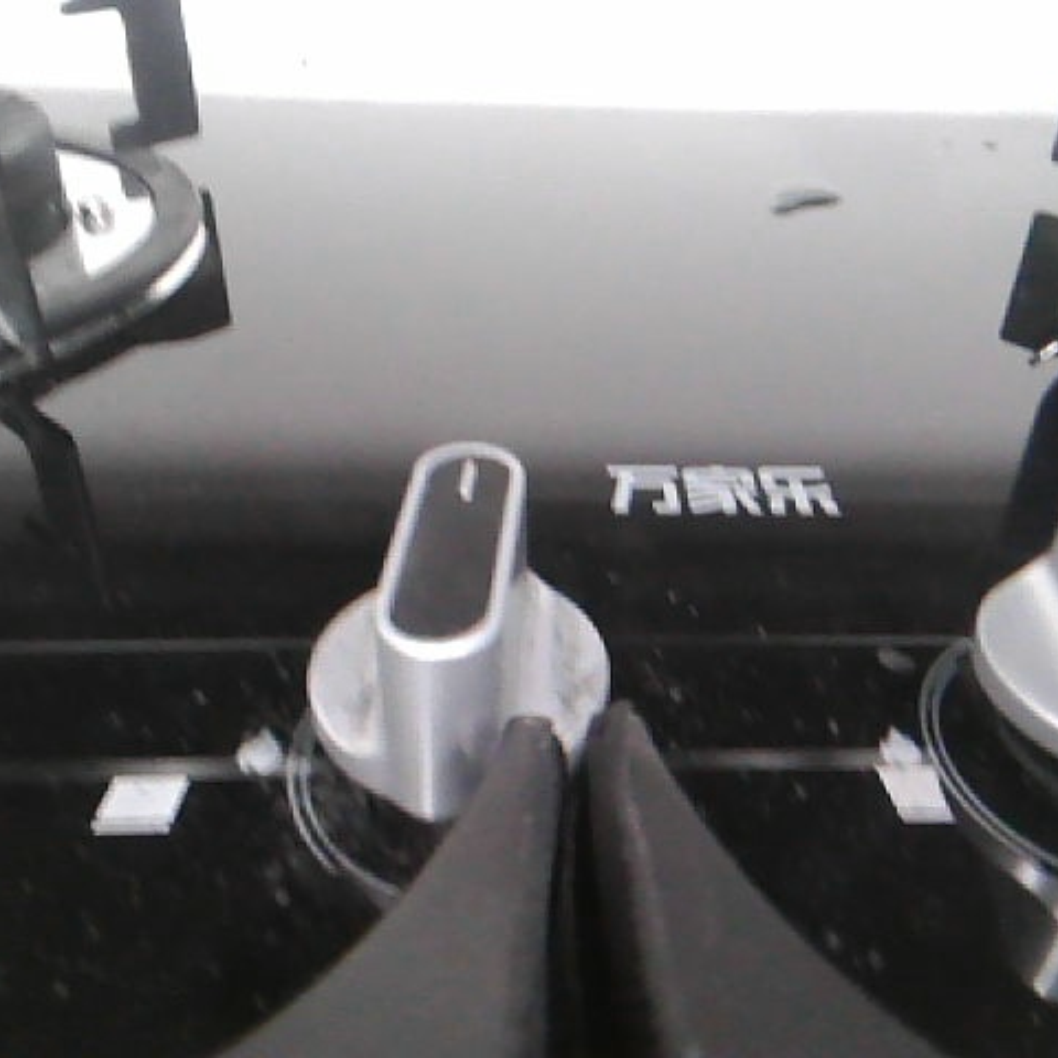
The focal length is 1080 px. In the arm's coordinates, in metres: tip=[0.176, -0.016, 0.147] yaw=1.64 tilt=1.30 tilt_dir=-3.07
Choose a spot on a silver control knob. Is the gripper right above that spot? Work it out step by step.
Silver control knob: at (459, 644)
Going straight down, the gripper lands at: (565, 1001)
Gap right in the image ≈ -0.014 m
Gap up in the image ≈ 0.024 m
Image right, in the arm's axes = (cos(yaw), sin(yaw)) = (cos(1.64), sin(1.64)) = (-0.069, 0.998)
Image up, in the arm's axes = (-sin(yaw), cos(yaw)) = (-0.998, -0.069)
Move = gap right · image right + gap up · image up = -0.014 · (-0.069, 0.998) + 0.024 · (-0.998, -0.069) = (-0.023, -0.016) m
Goal = tip + move = (0.176, -0.016) + (-0.023, -0.016) = (0.153, -0.032) m
Length of the move = √((-0.023)² + (-0.016)²) = 0.028 m
Lined up (within 0.02 m)? 0.028 ≥ 0.02, so no
